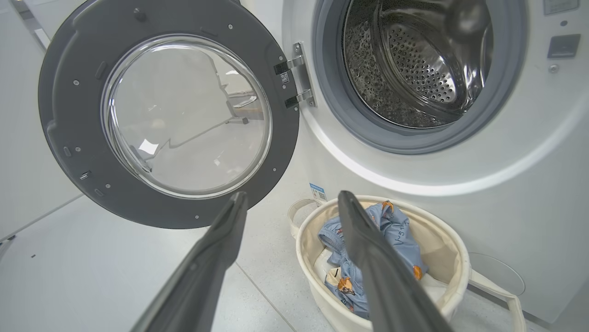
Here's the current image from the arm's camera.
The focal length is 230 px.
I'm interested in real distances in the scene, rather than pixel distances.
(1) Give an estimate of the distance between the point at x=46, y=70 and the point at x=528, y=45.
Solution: about 65.6 centimeters
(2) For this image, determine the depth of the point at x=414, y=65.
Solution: about 56.9 centimeters
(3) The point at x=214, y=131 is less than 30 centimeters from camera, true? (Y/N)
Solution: N
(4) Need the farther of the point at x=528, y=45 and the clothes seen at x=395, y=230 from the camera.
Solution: the clothes seen at x=395, y=230
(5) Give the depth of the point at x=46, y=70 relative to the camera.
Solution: about 33.1 centimeters
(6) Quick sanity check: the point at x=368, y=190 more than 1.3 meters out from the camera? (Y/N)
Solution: N
